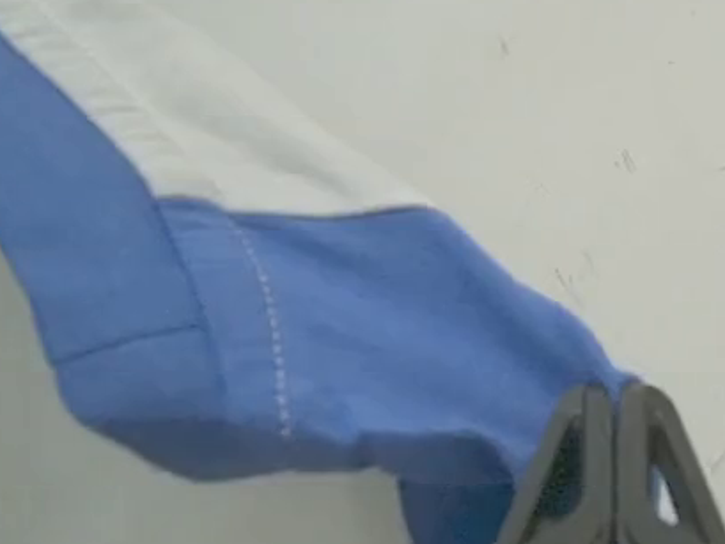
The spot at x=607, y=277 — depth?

about 54 cm

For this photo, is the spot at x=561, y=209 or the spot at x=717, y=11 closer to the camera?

the spot at x=717, y=11

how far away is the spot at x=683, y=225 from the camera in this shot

about 52 cm

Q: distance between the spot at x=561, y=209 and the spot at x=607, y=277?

about 5 cm

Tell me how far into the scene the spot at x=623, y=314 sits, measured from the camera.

about 54 cm

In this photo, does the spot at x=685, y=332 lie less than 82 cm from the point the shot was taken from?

yes

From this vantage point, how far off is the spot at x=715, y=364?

about 51 cm

